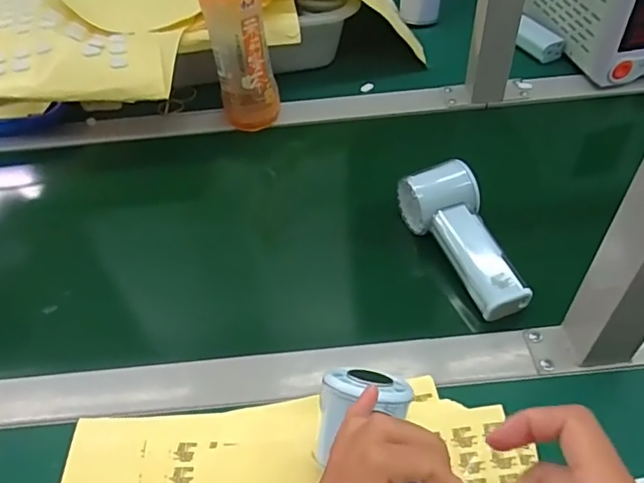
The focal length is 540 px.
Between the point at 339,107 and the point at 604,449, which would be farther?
the point at 339,107

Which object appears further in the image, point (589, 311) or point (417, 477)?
point (589, 311)

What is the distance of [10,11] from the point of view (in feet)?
1.977

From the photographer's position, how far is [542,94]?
0.624 metres

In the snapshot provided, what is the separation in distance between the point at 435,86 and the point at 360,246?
0.601 meters

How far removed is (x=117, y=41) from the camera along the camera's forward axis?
57.0cm

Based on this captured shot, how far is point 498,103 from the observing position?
62.7cm

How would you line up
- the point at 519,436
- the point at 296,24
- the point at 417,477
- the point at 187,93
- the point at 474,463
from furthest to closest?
the point at 187,93 → the point at 296,24 → the point at 474,463 → the point at 519,436 → the point at 417,477

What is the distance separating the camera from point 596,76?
0.621 m

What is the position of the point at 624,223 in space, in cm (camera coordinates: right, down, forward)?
(18.5, -1.1, 32.9)

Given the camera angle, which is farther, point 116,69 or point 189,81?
point 189,81

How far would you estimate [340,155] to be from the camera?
106.6 cm

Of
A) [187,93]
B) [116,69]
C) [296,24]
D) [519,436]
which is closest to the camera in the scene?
[519,436]

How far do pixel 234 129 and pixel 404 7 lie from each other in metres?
0.316

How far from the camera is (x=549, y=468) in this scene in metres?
0.250

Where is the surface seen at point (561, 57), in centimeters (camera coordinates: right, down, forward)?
(29.9, -22.9, 67.1)

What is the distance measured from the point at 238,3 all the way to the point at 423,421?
412 mm

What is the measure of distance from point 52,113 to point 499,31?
0.526 meters

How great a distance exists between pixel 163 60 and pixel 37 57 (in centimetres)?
12.8

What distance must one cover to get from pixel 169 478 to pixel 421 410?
18.2 centimetres

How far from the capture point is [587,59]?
2.079 ft

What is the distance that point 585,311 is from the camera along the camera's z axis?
1.265 feet

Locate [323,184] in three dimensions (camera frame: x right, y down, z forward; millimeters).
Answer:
(2, -120, 1132)
